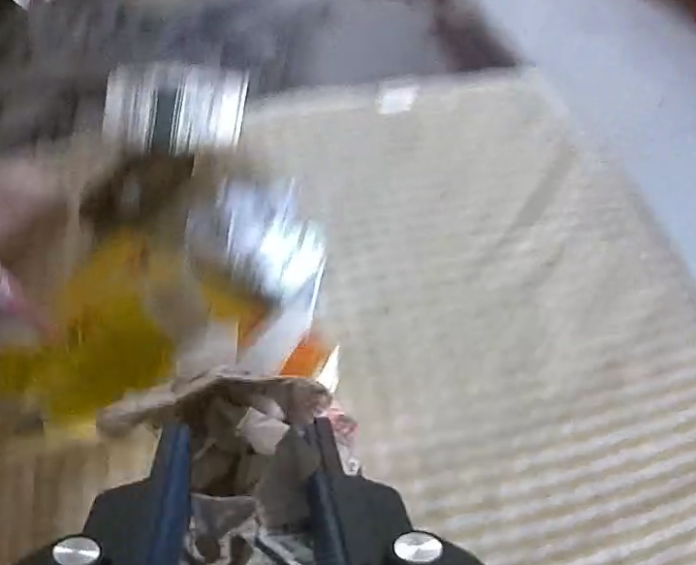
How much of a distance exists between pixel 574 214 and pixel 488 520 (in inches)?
7.24

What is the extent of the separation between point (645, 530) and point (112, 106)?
0.352 m

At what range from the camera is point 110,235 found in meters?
0.337

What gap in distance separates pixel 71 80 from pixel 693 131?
5.546 feet

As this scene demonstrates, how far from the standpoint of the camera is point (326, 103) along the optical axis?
0.403 meters

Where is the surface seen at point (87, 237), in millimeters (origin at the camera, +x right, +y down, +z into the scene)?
(-156, -28, 337)

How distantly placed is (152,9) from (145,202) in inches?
12.29

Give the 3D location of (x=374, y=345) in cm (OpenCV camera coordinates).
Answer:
(1.3, 3.0, 28.5)

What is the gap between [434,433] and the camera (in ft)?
0.842

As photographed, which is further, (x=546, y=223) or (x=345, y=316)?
(x=546, y=223)

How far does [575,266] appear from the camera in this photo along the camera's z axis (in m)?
0.309

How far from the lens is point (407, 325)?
0.956 feet

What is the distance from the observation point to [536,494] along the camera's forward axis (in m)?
0.237

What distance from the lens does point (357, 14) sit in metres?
0.491

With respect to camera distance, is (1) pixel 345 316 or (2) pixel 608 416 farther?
(1) pixel 345 316

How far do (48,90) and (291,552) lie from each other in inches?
18.87

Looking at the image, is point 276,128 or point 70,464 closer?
point 70,464

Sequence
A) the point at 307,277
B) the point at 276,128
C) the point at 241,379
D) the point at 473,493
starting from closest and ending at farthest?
the point at 241,379
the point at 473,493
the point at 307,277
the point at 276,128

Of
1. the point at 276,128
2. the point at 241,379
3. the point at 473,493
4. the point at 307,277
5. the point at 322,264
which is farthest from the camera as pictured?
the point at 276,128

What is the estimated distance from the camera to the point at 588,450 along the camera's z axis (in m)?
0.247

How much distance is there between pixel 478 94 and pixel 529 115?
4.1 cm

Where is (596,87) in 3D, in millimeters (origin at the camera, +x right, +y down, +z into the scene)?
(779, -584, 1655)

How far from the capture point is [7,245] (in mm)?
316
